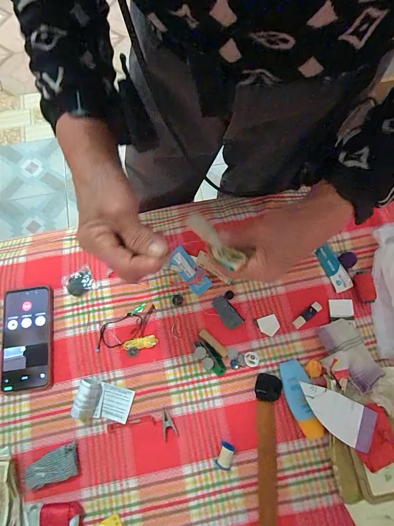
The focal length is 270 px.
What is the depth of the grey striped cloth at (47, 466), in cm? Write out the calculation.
Endpoints: (22, 479), (78, 459)
Real span ≈ 8.7 cm
Span in pixels = sqrt((78 - 22)^2 + (479 - 459)^2) = 59 px
Distance from the camera = focal length * real span / span in pixels = 270 * 8.7 / 59 = 39.8 cm
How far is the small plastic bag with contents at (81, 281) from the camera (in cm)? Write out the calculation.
Endpoints: (66, 291), (93, 275)
Real span ≈ 5.5 cm
Span in pixels = sqrt((93 - 66)^2 + (291 - 275)^2) = 31 px
Distance from the camera = focal length * real span / span in pixels = 270 * 5.5 / 31 = 47.9 cm
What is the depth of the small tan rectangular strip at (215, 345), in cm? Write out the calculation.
Endpoints: (200, 331), (227, 355)
Real span ≈ 5.8 cm
Span in pixels = sqrt((227 - 200)^2 + (355 - 331)^2) = 36 px
Distance from the camera = focal length * real span / span in pixels = 270 * 5.8 / 36 = 43.5 cm
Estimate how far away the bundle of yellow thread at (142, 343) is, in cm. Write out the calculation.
Endpoints: (122, 347), (158, 340)
Real span ≈ 5.9 cm
Span in pixels = sqrt((158 - 122)^2 + (347 - 340)^2) = 37 px
Distance from the camera = focal length * real span / span in pixels = 270 * 5.9 / 37 = 43.1 cm
